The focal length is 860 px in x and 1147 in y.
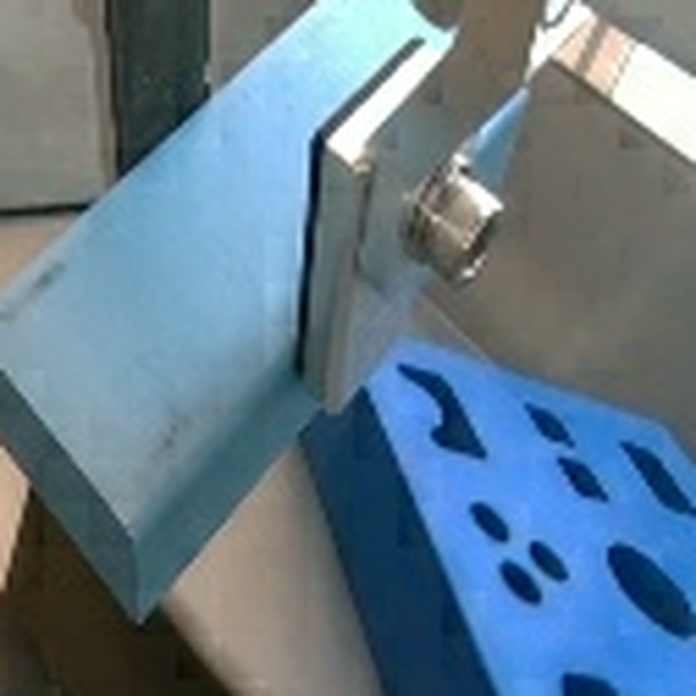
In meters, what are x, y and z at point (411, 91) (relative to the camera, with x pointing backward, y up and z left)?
(-0.110, 0.024, -0.007)

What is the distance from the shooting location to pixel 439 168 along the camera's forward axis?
0.114 m

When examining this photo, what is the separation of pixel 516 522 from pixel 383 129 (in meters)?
0.289

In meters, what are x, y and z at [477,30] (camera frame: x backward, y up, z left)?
(-0.104, 0.027, -0.014)

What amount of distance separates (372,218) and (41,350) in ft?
0.173

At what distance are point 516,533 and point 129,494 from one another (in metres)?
0.278

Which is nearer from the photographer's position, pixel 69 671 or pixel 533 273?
pixel 69 671

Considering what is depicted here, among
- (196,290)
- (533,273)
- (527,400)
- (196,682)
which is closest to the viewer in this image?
(196,290)

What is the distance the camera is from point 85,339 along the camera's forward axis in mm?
128

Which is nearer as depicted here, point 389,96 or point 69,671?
point 389,96

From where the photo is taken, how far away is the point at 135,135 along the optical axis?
0.144 metres

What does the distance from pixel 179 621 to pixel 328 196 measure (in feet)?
0.489

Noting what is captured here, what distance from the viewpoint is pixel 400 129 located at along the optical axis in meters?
0.110

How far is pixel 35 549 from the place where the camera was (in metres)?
0.261

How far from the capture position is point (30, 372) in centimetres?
12.4

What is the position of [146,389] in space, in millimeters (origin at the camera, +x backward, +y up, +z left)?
(-126, -5, 30)

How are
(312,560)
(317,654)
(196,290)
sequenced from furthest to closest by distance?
1. (312,560)
2. (317,654)
3. (196,290)

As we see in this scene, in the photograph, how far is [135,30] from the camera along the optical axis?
0.133 m

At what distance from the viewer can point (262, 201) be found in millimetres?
145

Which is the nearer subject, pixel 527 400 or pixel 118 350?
pixel 118 350

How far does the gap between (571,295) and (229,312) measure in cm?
50.5

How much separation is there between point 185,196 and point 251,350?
25 millimetres

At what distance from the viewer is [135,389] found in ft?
0.413
